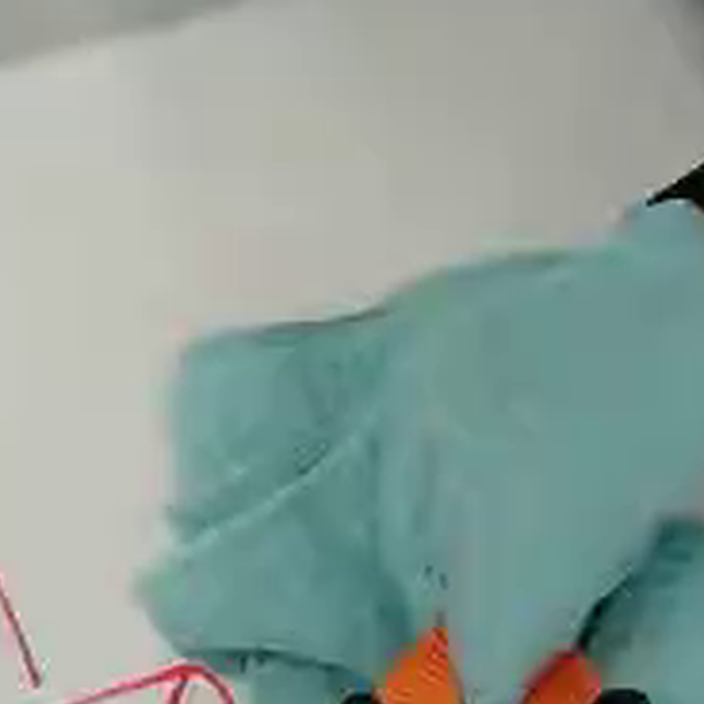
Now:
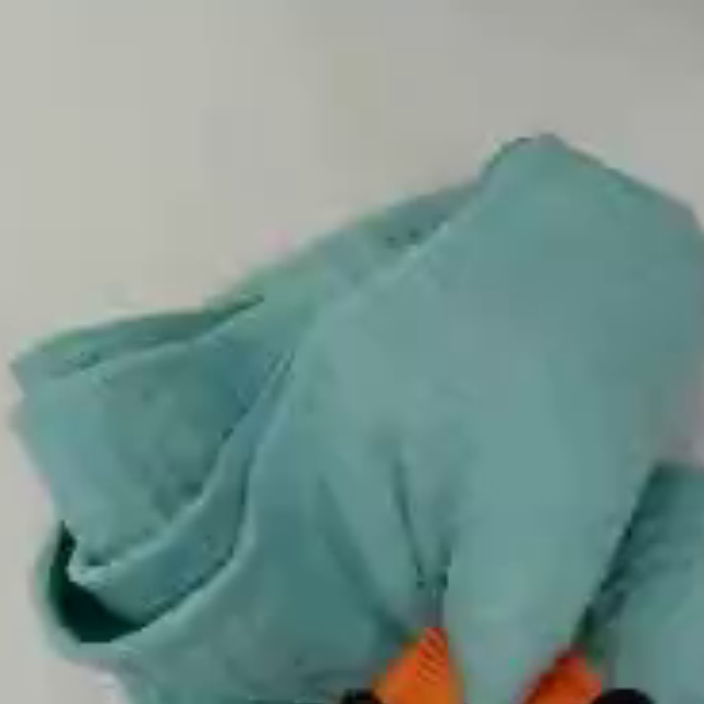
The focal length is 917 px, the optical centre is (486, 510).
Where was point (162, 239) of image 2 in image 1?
[43, 454]
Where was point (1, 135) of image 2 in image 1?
out of view
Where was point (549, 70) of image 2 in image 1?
[432, 267]
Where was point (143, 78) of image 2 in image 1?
[30, 286]
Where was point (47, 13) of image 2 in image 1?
out of view
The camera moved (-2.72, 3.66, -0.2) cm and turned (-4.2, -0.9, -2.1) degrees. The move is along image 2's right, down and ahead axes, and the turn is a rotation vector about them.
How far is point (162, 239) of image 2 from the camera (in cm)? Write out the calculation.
Same point in image 1: (43, 454)
Lens distortion: small
Corrected for the turn = (43, 454) rotated by (4.2, 0.9, 2.1) degrees = (61, 371)
Disparity in y = 371 - 239 = 132 px
Pixels from centre = 371 - 510 = -139 px
Depth = (focal length · move down - pixels from centre · move ahead) / disparity = (917 · 3.66 - (-139) · (-0.2)) / 132 = (3356.22 - 27.8) / 132 = 3328.42 / 132 = 25.2 cm
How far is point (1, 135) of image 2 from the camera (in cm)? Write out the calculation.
Same point in image 1: out of view, so can't triangulate
Depth by eye ≈ 26.4 cm
